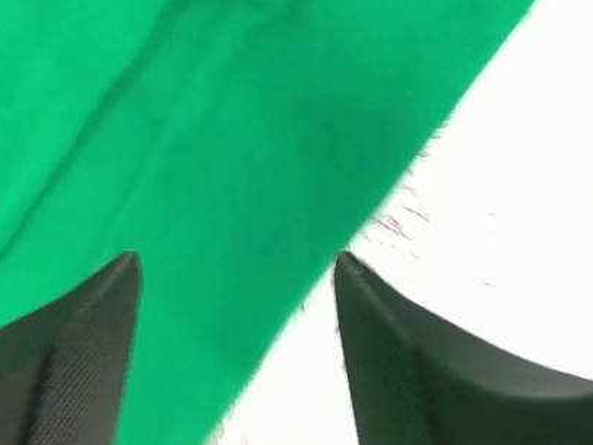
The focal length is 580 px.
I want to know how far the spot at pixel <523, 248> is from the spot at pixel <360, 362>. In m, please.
0.157
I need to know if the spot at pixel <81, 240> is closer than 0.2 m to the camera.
no
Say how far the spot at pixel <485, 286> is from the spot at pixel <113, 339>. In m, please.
0.184
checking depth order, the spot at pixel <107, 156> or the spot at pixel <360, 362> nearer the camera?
spot at pixel <360, 362>
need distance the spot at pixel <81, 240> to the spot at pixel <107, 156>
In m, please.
0.044
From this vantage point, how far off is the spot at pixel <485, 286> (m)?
0.258
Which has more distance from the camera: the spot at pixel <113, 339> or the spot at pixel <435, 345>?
spot at pixel <113, 339>
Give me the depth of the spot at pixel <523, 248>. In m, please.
0.254
